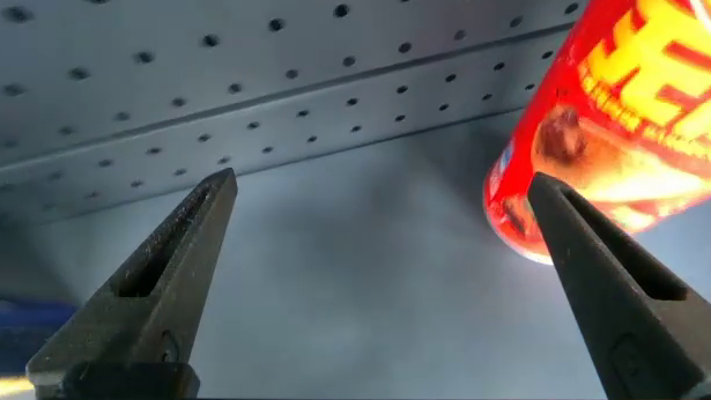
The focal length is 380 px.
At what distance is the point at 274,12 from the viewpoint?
0.128 m

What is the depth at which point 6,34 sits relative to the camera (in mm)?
112

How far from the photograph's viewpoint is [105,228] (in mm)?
201

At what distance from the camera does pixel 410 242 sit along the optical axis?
0.611ft

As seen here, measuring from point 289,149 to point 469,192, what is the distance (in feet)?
0.311

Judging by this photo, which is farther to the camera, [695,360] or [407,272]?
[407,272]

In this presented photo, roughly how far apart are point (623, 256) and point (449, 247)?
0.097 m

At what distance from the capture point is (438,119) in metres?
0.209

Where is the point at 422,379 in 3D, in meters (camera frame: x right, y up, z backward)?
(0.028, -0.076, -0.161)

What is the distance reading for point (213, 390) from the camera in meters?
0.165

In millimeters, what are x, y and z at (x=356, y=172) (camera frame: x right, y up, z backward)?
(1, 15, -204)

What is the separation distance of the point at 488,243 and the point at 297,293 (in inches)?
3.68

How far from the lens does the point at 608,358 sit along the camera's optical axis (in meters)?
0.085

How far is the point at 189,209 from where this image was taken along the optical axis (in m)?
0.102

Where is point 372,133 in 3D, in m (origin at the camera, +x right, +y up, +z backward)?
(0.009, 0.036, -0.205)

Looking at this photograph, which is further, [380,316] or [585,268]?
[380,316]

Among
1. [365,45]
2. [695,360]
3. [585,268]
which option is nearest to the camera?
[695,360]

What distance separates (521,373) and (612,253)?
93 mm

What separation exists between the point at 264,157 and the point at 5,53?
0.342 ft

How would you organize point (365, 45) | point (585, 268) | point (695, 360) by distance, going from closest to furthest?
point (695, 360) → point (585, 268) → point (365, 45)

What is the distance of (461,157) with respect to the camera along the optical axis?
20.4 cm

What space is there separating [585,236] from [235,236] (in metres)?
0.155

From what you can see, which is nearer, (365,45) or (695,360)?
(695,360)
